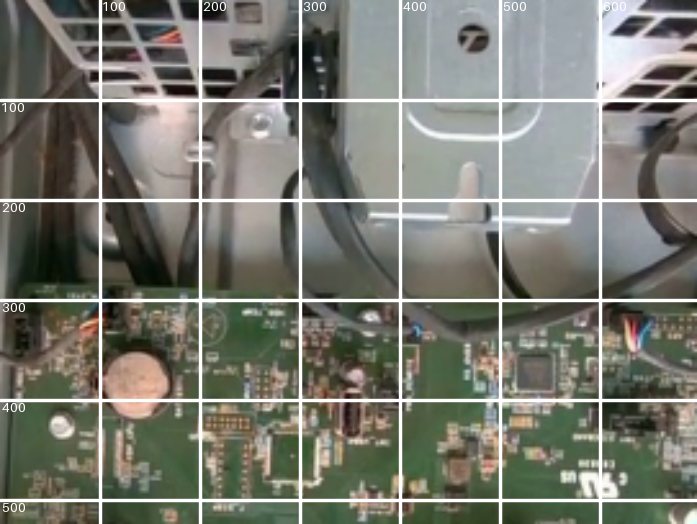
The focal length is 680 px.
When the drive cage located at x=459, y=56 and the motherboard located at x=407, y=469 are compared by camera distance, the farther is the motherboard.
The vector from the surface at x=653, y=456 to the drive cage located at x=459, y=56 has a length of 14.7 centimeters.
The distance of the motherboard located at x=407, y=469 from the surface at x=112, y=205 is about 12.6 centimeters.
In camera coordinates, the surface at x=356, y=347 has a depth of 21.2 centimeters.
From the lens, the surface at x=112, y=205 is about 21.8 centimeters away.
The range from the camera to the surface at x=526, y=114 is 13.9 centimeters.
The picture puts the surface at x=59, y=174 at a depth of 22.3 centimeters.
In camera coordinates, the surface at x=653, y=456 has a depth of 21.8 centimeters.
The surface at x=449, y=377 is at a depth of 21.4 centimeters.
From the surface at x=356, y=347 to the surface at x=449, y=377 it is 3.0 centimeters.
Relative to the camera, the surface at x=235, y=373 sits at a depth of 20.8 centimeters.
